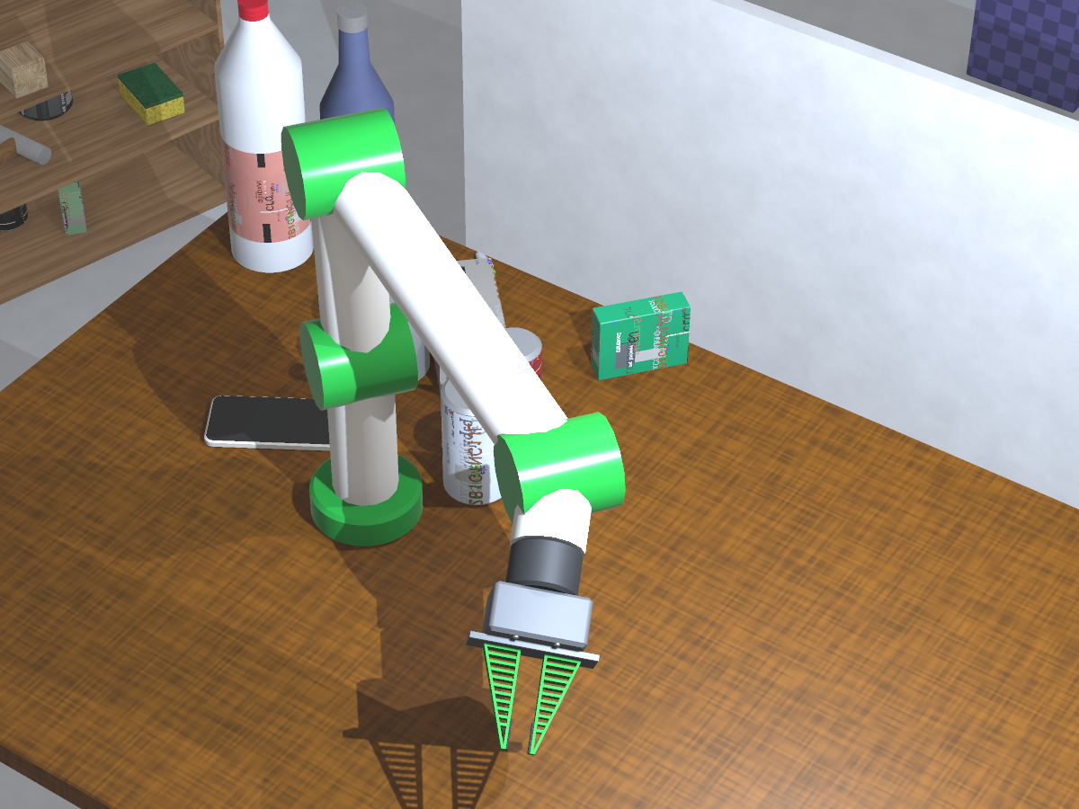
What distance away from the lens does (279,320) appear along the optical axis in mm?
2694

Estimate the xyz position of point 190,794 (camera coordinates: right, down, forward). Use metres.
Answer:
(-0.298, 0.333, 2.223)

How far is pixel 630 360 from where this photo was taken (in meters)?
2.619

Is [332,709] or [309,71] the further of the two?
[309,71]

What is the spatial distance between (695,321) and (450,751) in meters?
1.044

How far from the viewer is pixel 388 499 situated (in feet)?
8.021

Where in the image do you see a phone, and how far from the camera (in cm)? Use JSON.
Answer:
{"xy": [267, 423], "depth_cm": 256.3}

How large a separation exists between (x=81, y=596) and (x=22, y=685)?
11.6 centimetres

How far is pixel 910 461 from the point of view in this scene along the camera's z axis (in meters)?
2.538

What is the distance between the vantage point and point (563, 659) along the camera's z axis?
2.099 metres

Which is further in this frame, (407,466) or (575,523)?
(407,466)

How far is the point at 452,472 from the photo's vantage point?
2468mm

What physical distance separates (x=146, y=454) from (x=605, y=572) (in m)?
0.473

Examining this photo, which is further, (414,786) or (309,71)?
(309,71)

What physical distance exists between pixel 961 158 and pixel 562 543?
901 mm

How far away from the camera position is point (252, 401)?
8.490ft

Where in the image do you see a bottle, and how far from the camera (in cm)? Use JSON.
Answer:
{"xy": [254, 141], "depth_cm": 264.0}

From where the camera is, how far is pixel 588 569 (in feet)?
7.960

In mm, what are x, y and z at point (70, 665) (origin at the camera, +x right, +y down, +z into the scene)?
(-420, 234, 2333)
